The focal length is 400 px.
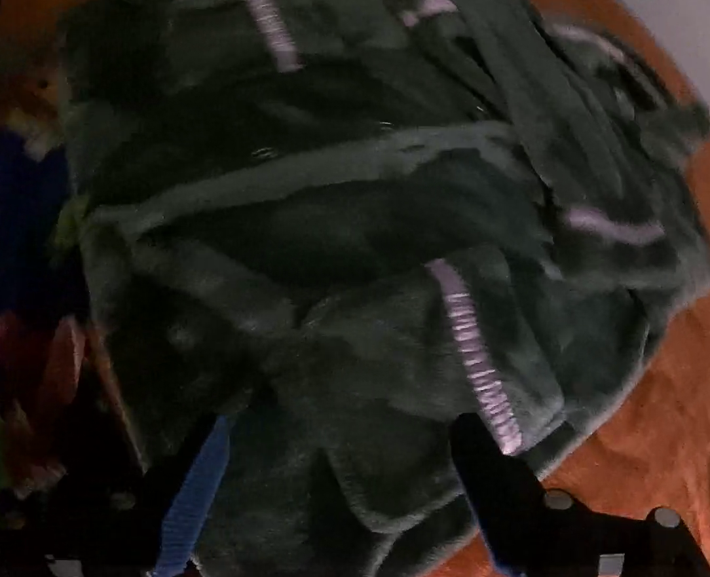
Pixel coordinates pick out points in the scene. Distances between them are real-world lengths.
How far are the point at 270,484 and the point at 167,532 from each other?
0.126 meters

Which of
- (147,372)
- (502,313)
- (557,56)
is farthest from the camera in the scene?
(557,56)

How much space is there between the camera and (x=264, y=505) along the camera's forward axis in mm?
175

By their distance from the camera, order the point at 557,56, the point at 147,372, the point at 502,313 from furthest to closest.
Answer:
the point at 557,56 > the point at 502,313 > the point at 147,372

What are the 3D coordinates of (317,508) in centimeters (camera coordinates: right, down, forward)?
(-1.8, 11.0, 18.1)

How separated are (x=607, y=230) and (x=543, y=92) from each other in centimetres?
15.4

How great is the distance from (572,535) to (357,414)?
0.151 m

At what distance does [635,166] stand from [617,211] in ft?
0.443

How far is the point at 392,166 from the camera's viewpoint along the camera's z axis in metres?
0.273

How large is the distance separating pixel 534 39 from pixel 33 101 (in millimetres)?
519

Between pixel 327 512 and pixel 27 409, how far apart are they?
0.556ft

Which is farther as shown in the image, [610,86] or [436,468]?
[610,86]

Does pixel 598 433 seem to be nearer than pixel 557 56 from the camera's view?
Yes

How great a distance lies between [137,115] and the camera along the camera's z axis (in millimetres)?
236

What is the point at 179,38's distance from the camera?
0.270 meters

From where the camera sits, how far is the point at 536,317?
0.857ft

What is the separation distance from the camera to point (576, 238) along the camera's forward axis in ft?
0.922

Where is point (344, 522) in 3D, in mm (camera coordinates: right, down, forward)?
(-4, 119, 181)

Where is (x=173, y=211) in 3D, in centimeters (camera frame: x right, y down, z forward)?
(-10.4, -4.6, 21.5)

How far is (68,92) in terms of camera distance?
23.4cm

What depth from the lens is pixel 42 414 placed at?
0.157m

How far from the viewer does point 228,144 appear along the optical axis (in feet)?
0.806

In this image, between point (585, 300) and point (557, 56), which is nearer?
point (585, 300)
